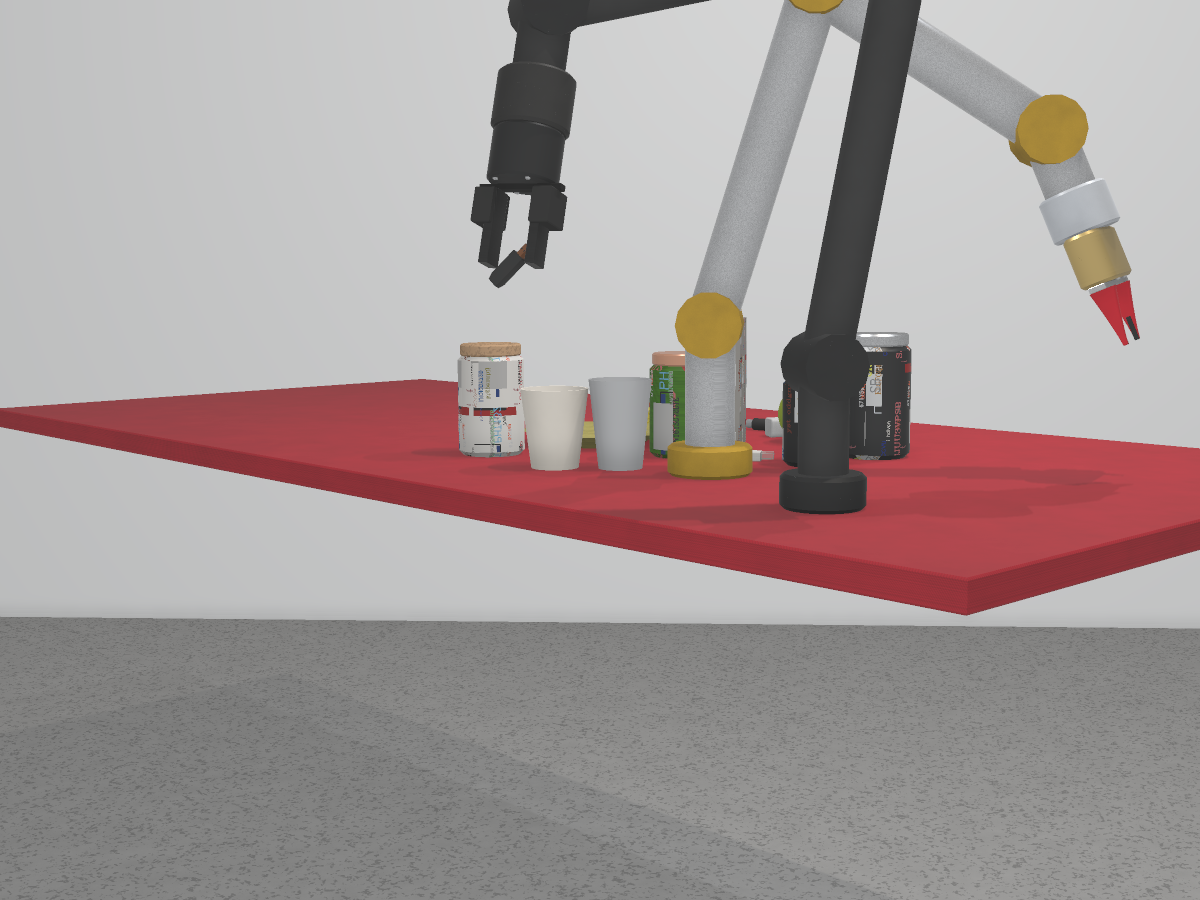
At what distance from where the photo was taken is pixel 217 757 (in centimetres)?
325.6

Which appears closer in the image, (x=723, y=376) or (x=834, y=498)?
(x=834, y=498)

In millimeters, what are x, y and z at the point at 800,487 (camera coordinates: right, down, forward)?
(193, 36, 1461)

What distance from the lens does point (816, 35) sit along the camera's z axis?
5.384ft

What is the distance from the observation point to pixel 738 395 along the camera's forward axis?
76.96 inches

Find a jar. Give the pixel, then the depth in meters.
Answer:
(882, 399), 1.836 meters

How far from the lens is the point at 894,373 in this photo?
6.020 feet

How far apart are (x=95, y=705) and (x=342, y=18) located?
1999 millimetres

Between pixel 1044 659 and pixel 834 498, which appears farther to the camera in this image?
pixel 1044 659

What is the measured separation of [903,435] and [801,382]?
432 mm

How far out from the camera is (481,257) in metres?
1.401

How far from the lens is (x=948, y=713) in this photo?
11.618 feet

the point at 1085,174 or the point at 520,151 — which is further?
the point at 1085,174

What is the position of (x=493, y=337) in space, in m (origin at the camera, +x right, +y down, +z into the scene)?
(-0.307, -0.324, 4.367)

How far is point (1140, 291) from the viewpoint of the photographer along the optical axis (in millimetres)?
4233

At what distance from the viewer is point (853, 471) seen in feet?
4.925

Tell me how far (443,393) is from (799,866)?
1.065m

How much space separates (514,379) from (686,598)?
2607mm
